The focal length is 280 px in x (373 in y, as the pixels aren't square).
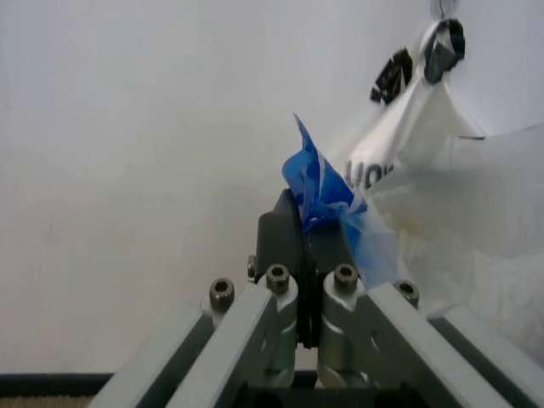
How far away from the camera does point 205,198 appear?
1.520 ft

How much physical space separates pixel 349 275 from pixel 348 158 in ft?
1.177

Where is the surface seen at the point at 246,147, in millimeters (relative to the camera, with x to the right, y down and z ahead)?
(-39, -72, 436)

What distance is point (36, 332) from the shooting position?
21.42 inches

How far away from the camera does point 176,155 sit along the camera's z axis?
0.432 m

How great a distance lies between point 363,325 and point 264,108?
0.364 meters

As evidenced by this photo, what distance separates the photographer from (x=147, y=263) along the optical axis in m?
0.503

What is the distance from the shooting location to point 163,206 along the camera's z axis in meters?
0.463

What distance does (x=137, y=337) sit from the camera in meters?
0.567

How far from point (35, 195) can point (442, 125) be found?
2.139ft

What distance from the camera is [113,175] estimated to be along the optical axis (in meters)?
0.435

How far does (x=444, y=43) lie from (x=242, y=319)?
0.447 metres

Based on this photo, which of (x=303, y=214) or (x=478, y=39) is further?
(x=478, y=39)

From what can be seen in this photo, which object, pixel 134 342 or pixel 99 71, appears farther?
pixel 134 342

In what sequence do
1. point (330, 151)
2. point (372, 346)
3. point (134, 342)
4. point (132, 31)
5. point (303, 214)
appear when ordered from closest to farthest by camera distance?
point (372, 346) → point (303, 214) → point (132, 31) → point (330, 151) → point (134, 342)

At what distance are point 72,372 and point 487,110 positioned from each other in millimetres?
885

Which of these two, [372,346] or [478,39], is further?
[478,39]

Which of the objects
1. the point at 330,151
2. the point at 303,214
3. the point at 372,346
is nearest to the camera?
the point at 372,346

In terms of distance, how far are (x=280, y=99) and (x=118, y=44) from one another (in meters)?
0.229

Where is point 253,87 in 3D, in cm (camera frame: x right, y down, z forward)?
(-2.5, -13.3, 40.3)

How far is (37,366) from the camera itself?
1.904 feet

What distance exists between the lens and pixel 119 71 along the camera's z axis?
381 millimetres

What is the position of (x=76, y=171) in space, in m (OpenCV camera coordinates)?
(-0.303, -0.044, 0.428)
